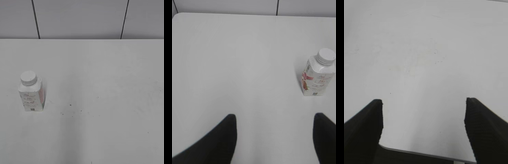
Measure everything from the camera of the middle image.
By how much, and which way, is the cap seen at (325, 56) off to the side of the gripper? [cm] The side offset from the fingertips to the cap seen at (325, 56) works out to 10.3 centimeters to the right.
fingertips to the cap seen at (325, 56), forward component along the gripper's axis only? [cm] In the pointing direction, the distance still to close between the jaws and the cap seen at (325, 56) is 22.6 centimeters.
